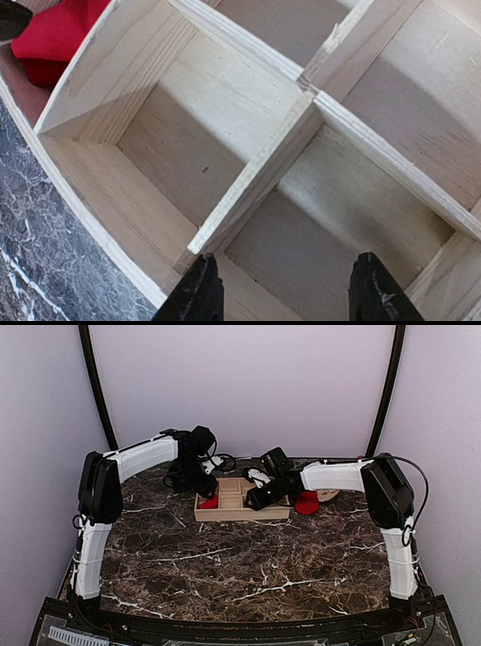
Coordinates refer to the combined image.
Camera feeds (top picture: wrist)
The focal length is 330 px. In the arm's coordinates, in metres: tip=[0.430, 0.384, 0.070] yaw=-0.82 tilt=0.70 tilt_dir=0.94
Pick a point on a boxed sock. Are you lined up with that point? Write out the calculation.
Boxed sock: at (67, 14)
Spot straight below the gripper: (309, 240)
Offset right in the image ≈ -0.097 m
Offset up in the image ≈ 0.095 m
Image right, in the arm's axes = (cos(yaw), sin(yaw)) = (cos(-0.82), sin(-0.82)) = (0.682, -0.731)
Image up, in the arm's axes = (-sin(yaw), cos(yaw)) = (0.731, 0.682)
Move = offset right × image right + offset up × image up = -0.097 × (0.682, -0.731) + 0.095 × (0.731, 0.682) = (0.003, 0.136) m
Goal = tip + move = (0.430, 0.384) + (0.003, 0.136) = (0.433, 0.520) m
Length of the move = √(0.003² + 0.136²) = 0.136 m
Lined up (within 0.02 m)? 0.136 ≥ 0.02, so no
